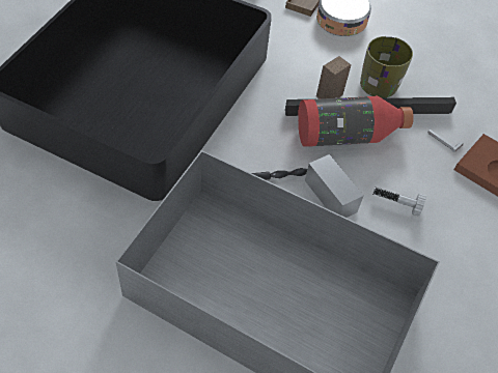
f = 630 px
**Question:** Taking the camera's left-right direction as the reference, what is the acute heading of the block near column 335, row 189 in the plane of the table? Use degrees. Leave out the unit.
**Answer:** 59

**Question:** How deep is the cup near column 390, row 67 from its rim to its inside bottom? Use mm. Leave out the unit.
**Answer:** 61

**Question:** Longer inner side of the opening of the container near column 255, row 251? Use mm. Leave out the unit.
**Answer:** 304

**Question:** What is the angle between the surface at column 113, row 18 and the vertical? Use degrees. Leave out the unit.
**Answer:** 90

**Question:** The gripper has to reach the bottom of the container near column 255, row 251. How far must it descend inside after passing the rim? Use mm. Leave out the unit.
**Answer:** 84

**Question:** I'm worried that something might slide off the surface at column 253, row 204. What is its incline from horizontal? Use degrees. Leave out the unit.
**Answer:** 90

